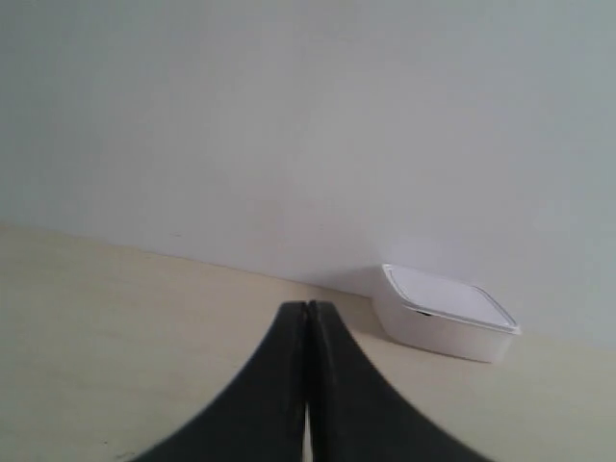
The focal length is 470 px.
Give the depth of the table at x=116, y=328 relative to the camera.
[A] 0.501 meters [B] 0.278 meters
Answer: [A]
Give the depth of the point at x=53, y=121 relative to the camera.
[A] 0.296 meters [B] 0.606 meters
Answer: [B]
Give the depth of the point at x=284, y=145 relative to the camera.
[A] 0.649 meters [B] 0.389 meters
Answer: [A]
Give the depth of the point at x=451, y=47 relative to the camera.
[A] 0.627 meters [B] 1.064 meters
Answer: [A]
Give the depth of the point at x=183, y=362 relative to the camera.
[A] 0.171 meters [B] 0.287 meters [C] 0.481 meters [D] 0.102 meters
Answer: [C]
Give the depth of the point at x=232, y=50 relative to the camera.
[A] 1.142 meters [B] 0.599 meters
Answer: [B]
